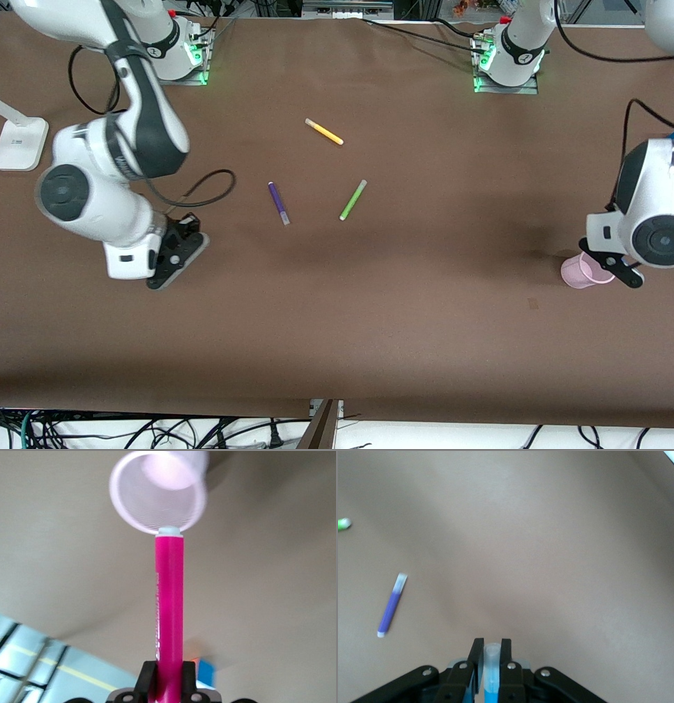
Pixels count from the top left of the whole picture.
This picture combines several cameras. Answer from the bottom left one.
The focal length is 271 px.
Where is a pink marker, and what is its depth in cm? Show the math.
Pixel: (169, 607)
Endpoints: (156, 632), (183, 632)
Span in pixels = 183 - 156 = 27 px
Real span ≈ 1.4 cm
Distance from the camera = focal length × real span / span in pixels = 271 × 1.4 / 27 = 14.1 cm
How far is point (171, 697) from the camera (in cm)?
14.5
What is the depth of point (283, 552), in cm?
40.2
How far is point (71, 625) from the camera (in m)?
0.607
